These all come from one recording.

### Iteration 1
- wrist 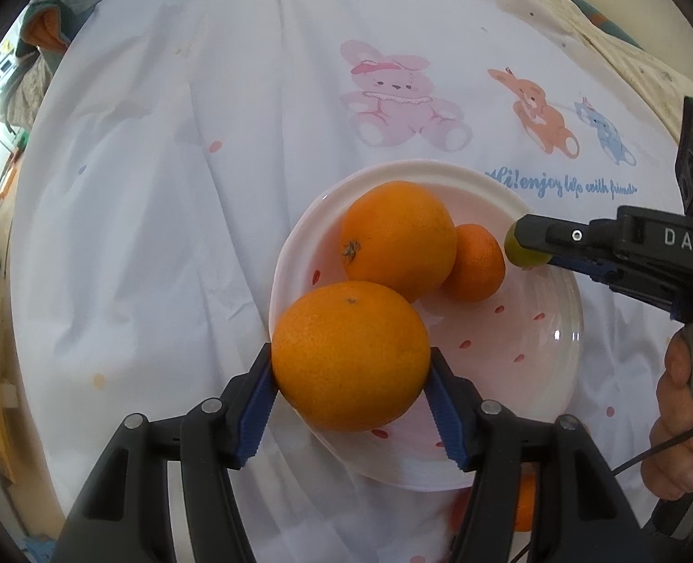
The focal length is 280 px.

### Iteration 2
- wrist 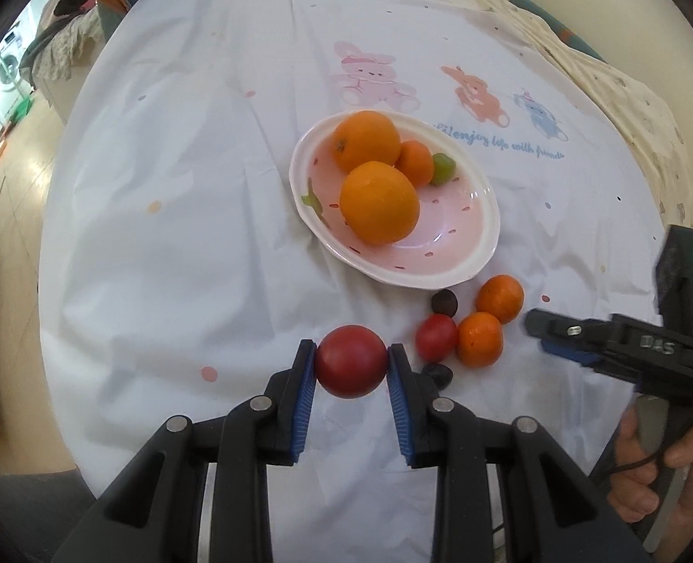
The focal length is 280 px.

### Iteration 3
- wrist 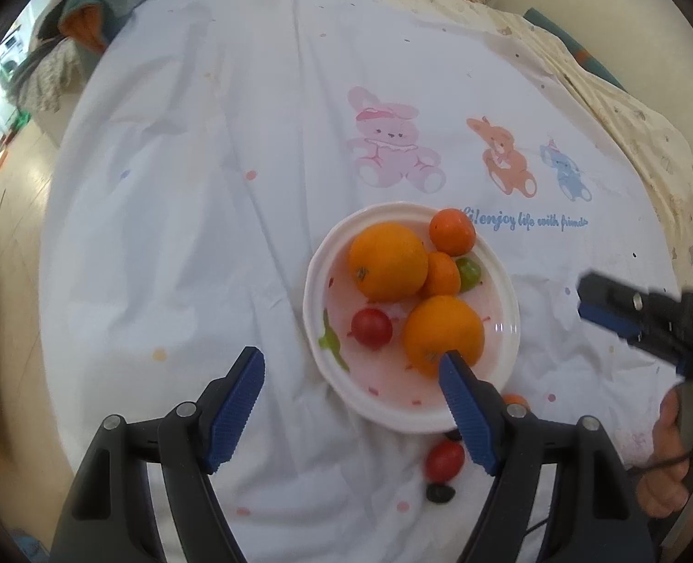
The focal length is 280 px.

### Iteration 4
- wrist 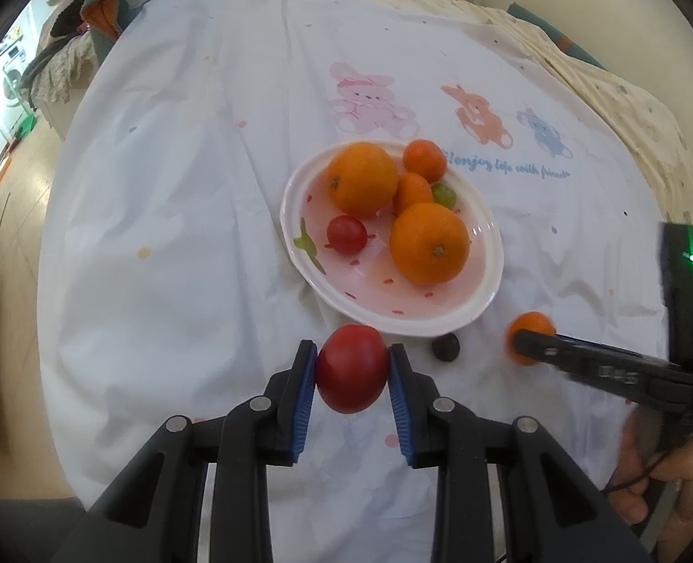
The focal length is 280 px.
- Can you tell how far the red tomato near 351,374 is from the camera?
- The camera sees the red tomato near 351,374 at a depth of 0.108 metres.
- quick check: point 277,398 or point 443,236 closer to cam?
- Comparing point 277,398 with point 443,236, the nearer to the camera is point 277,398.
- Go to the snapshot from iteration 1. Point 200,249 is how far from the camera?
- The camera depth at point 200,249 is 0.146 metres.
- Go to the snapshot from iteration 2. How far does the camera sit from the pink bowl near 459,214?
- The distance between the lens and the pink bowl near 459,214 is 0.260 metres.
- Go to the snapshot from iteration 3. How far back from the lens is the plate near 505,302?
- The camera depth at the plate near 505,302 is 0.241 metres.
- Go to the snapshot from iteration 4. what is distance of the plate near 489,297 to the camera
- The camera sees the plate near 489,297 at a depth of 0.208 metres.
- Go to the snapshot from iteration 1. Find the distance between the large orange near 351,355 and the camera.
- The large orange near 351,355 is at a depth of 0.084 metres.
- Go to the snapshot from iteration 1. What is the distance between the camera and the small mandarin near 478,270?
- In camera coordinates, the small mandarin near 478,270 has a depth of 0.138 metres.
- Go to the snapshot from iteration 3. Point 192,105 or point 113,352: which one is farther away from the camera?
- When point 192,105 and point 113,352 are compared by camera distance, the farther is point 192,105.
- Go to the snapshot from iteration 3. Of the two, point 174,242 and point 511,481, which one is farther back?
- Between point 174,242 and point 511,481, the greater distance from the camera belongs to point 174,242.
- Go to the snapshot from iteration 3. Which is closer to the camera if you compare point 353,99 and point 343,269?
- Checking point 353,99 against point 343,269, the one with less depth is point 343,269.
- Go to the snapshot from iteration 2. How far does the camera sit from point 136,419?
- In camera coordinates, point 136,419 has a depth of 0.126 metres.
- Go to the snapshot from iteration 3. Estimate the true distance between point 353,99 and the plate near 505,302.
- As the crow flies, point 353,99 to the plate near 505,302 is 0.290 metres.
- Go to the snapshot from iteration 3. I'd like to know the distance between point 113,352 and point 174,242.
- Straight-line distance, point 113,352 to point 174,242: 0.098 metres.
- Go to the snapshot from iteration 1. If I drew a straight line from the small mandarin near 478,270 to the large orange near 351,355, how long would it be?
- Straight-line distance, the small mandarin near 478,270 to the large orange near 351,355: 0.091 metres.
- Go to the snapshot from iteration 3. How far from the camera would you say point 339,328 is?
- In camera coordinates, point 339,328 has a depth of 0.216 metres.
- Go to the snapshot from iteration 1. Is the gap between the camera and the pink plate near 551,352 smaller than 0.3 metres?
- Yes.
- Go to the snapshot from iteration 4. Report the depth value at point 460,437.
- From the lens, point 460,437 is about 0.063 metres away.
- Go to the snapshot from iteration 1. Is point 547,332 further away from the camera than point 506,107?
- No.
